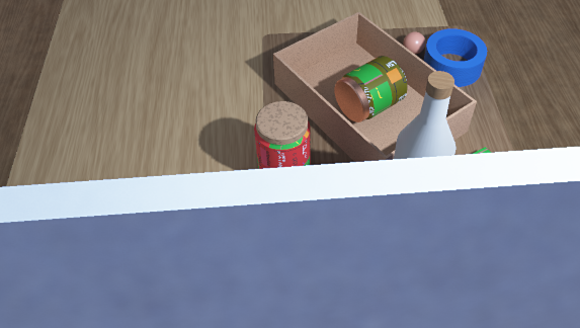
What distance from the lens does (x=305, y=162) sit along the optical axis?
2.980 feet

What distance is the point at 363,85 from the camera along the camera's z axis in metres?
0.960

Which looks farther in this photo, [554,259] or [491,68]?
[491,68]

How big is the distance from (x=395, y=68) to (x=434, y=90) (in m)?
0.336

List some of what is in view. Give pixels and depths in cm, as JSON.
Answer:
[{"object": "jar", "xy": [282, 136], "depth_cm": 84.6}, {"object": "ball", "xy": [414, 43], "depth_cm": 110.1}]

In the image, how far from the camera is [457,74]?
104.9 cm

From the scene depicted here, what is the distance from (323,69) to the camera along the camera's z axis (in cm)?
110.8

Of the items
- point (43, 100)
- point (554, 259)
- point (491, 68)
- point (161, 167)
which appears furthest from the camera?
point (491, 68)

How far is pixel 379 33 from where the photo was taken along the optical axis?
3.522 ft

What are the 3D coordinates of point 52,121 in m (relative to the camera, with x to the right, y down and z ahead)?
(-0.424, -0.075, 1.047)

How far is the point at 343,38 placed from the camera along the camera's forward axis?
112.0cm

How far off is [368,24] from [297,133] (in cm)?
35.1

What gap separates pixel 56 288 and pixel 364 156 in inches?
26.27

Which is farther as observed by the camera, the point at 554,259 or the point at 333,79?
the point at 333,79

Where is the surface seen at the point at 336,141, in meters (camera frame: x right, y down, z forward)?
(0.080, -0.039, 0.991)

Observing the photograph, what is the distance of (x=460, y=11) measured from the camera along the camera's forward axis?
87.89 inches

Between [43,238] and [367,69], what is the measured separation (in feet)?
2.526

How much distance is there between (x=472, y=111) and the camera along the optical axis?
3.158ft
